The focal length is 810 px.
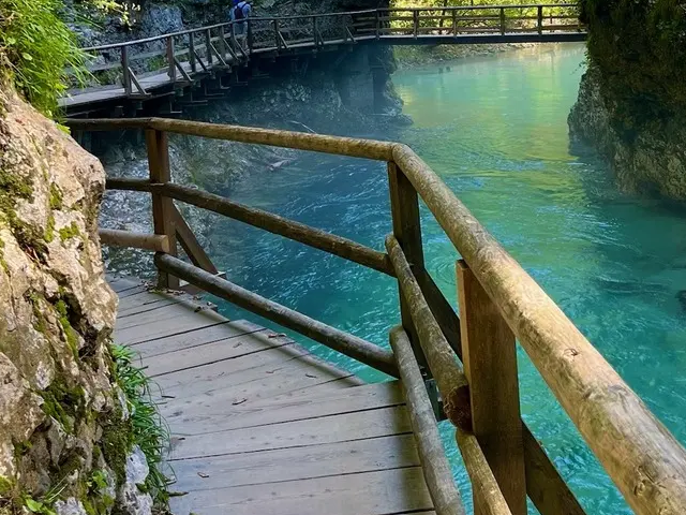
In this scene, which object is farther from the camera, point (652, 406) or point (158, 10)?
point (158, 10)

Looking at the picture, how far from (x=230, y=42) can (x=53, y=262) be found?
15941 millimetres

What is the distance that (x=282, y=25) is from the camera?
2168 centimetres

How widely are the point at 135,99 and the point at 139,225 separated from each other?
192 centimetres

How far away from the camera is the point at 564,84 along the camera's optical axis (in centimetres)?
3102

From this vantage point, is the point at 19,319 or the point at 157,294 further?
the point at 157,294

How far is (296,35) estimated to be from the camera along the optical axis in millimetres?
21898

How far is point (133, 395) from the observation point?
295 cm

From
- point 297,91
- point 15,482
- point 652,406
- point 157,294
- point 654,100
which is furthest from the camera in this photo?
point 297,91

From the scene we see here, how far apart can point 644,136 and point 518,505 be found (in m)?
14.0

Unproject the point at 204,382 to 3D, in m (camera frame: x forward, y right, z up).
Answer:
(3.55, -0.60, -0.54)

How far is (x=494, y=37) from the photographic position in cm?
2058

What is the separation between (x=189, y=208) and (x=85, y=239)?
40.4 ft

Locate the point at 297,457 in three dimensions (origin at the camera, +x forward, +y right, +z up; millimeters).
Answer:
(2857, -159, -702)

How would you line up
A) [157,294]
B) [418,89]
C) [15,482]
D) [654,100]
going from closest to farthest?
[15,482], [157,294], [654,100], [418,89]

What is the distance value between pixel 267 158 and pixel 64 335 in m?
17.7

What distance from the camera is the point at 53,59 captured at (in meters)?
2.81

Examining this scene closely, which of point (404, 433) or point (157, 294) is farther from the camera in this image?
point (157, 294)

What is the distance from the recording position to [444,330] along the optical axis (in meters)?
2.38

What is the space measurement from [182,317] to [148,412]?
1.43 meters

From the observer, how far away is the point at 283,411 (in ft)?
10.5

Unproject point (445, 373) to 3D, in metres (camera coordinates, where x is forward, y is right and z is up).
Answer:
(1.77, 0.22, -0.25)

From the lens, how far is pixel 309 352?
12.4 feet
